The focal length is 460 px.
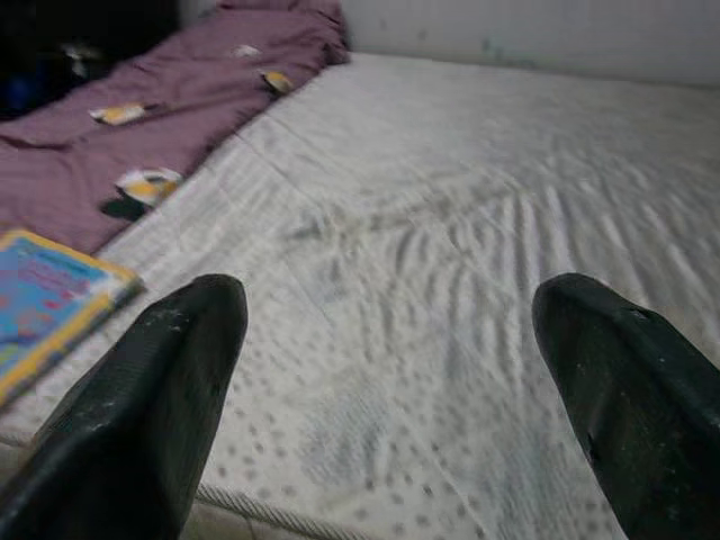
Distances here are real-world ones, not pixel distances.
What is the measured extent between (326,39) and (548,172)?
0.769 meters

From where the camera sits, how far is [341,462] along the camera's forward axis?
35.3 cm

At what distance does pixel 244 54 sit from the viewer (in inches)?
45.41

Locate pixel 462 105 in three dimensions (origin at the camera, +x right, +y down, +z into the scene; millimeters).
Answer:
(225, -373, 1026)

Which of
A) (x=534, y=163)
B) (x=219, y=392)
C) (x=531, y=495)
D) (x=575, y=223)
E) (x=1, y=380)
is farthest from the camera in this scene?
(x=534, y=163)

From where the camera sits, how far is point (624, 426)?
7.0 cm

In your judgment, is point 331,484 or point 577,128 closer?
point 331,484

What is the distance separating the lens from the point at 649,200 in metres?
0.709

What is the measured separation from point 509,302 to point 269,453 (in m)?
0.297

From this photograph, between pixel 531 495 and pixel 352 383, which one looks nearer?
pixel 531 495

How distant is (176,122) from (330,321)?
22.57 inches

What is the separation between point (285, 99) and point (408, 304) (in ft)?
2.293

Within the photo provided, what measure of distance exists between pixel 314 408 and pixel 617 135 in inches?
33.95

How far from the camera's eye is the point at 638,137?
919mm

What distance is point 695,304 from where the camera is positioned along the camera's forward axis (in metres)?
0.514

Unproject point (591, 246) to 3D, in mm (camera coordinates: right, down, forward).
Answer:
(300, -31, 599)

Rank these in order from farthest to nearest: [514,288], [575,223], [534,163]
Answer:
[534,163] > [575,223] > [514,288]

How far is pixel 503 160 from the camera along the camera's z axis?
803mm

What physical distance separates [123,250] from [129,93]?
0.530m

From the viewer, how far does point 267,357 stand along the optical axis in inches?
17.09

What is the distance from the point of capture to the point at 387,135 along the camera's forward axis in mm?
870

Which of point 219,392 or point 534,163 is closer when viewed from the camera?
point 219,392

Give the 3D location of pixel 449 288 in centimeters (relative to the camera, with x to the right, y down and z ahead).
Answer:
(9.8, 2.1, 52.0)
